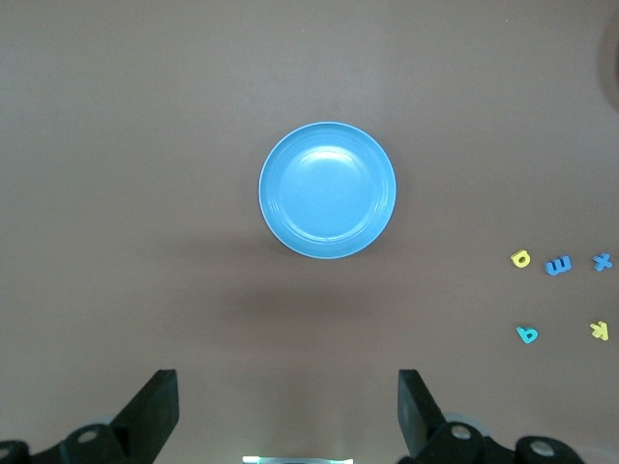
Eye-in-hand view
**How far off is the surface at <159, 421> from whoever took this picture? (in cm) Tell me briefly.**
In camera coordinates, the surface at <159, 421> has a depth of 13.3 centimetres.

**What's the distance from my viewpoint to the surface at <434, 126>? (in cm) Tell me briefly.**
Seen from the camera, the surface at <434, 126> lies at a depth of 54.7 centimetres.

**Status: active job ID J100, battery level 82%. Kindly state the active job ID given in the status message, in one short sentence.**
The active job ID is J100.

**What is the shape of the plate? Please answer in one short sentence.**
The plate is round.

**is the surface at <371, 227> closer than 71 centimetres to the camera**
Yep

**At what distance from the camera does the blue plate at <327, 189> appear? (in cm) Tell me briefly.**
The blue plate at <327, 189> lies at roughly 55.5 centimetres from the camera.

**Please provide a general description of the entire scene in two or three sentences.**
A blue plate rests on a plain greyish-brown surface, viewed from above. Several small yellow and blue pieces, some resembling letters, are scattered to the right. Two dark gripper fingers extend into view along the bottom edge.

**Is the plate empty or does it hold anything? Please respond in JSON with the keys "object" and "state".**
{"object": "plate", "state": "empty"}

